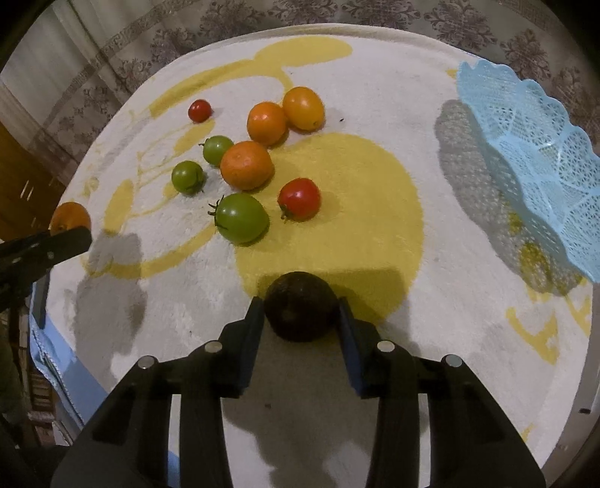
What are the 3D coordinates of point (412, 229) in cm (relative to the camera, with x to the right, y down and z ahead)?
(7.3, -1.0, 13.5)

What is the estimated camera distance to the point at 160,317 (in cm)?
15.5

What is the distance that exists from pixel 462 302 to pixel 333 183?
0.119 meters

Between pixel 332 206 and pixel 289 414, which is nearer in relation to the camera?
pixel 289 414

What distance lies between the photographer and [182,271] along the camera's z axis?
0.536 ft

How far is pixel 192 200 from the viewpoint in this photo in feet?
0.606

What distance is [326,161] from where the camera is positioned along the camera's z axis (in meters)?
0.168

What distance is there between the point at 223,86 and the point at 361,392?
34.0 cm

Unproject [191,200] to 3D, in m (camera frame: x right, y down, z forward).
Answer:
(-0.093, -0.040, 0.185)

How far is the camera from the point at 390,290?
0.126 metres

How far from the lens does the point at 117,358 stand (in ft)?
0.484

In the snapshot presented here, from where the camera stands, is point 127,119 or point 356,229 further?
point 127,119

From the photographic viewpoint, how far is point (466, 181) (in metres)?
0.134

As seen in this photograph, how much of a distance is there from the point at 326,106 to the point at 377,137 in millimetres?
63

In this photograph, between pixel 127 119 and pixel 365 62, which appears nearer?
pixel 365 62

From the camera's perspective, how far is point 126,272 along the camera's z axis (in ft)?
0.580

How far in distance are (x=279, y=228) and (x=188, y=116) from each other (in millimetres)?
214

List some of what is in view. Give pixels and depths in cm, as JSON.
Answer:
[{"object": "dark fruit", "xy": [300, 309], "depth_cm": 10.7}]
